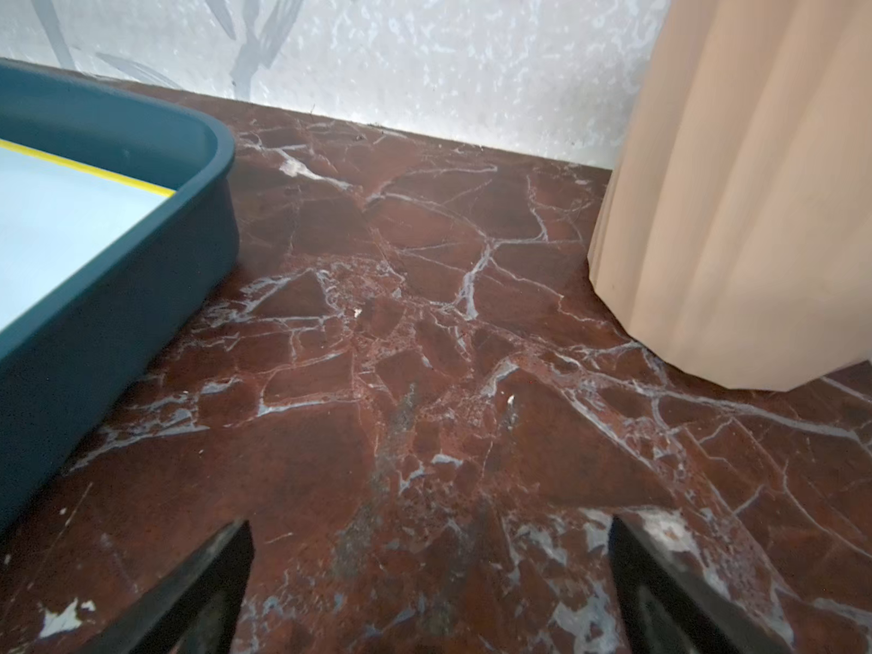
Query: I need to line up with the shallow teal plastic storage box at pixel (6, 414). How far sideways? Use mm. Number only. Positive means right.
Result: -136
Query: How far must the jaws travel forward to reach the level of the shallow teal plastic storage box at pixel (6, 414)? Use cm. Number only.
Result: 3.0
